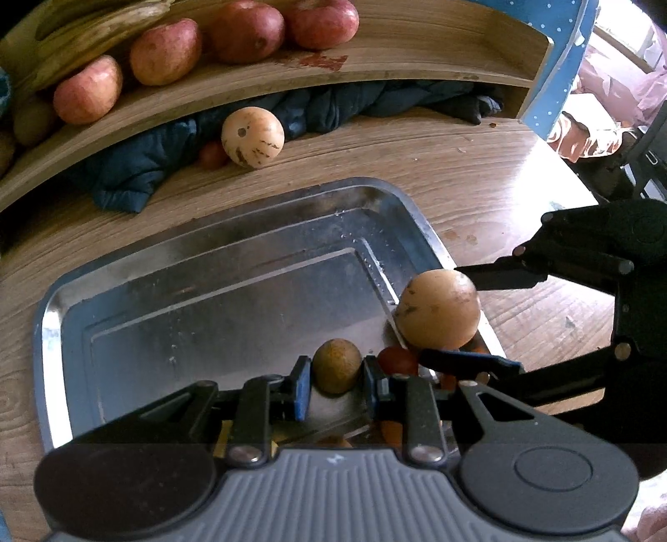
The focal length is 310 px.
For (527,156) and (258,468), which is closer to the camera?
(258,468)

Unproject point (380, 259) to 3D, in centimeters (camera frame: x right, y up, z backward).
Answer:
(3.0, 2.0, -21.3)

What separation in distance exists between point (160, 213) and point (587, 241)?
29.0 centimetres

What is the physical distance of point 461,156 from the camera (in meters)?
0.274

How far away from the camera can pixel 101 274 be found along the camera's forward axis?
6.90 inches

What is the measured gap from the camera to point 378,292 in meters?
0.203

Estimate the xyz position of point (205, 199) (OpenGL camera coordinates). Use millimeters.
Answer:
(-105, 71, -224)

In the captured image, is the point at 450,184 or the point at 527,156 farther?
the point at 527,156

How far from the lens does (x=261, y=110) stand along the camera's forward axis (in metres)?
0.208

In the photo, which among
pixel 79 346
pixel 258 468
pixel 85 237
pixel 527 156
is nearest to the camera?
pixel 258 468

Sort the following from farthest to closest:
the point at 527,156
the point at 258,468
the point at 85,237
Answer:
the point at 527,156, the point at 85,237, the point at 258,468

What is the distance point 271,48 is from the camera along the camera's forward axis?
197 millimetres

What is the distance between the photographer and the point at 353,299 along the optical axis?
0.199 m

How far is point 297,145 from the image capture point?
257mm

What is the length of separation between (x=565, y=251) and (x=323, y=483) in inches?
6.02

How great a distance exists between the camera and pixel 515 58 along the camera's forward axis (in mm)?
269

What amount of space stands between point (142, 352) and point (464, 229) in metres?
0.255

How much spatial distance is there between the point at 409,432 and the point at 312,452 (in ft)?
0.080

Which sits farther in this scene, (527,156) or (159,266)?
(527,156)

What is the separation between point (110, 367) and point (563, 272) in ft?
0.908

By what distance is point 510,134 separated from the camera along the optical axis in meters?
0.308

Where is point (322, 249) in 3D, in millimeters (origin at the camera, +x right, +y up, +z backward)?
(-11, 27, -212)

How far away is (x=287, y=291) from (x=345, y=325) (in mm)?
44
